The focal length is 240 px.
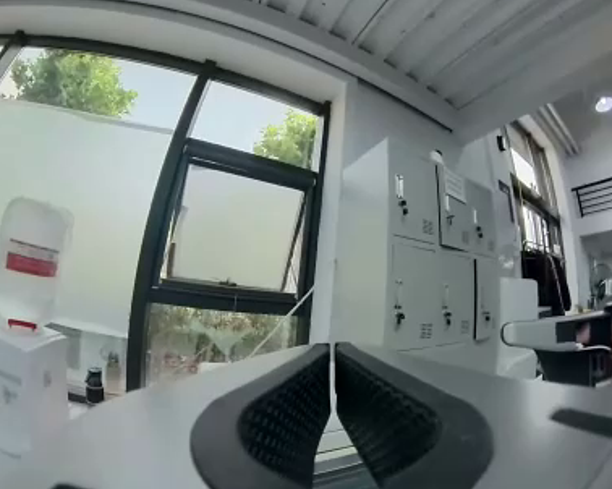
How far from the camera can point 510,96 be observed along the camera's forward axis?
4.791ft

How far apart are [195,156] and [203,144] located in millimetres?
89

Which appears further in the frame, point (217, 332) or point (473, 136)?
point (473, 136)

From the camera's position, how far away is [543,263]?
1980mm

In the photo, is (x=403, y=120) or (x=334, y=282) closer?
(x=334, y=282)

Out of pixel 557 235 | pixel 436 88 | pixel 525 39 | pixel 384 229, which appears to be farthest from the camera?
pixel 557 235

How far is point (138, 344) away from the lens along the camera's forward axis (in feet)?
3.642

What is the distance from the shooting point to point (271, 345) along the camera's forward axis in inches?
59.36

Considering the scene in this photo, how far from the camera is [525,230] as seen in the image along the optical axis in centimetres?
299.5

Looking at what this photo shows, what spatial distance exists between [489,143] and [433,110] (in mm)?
1264

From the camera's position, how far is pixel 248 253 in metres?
1.642

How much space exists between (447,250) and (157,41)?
2.237m

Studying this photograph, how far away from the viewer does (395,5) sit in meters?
1.130

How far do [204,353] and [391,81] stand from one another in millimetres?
2303

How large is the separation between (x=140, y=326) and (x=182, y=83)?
158.0 centimetres

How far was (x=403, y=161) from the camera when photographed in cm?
101.7

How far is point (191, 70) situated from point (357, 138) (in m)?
1.283

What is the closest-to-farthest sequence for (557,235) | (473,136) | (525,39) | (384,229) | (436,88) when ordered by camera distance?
(384,229)
(525,39)
(436,88)
(473,136)
(557,235)

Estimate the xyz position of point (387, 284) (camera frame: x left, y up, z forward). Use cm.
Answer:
(-30.4, -15.2, 88.2)

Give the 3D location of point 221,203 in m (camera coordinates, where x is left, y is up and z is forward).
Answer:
(0.555, 0.263, 1.546)

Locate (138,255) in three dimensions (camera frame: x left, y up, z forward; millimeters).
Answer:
(938, -69, 1249)

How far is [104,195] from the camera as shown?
1.203 metres

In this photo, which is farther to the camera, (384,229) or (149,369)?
(149,369)
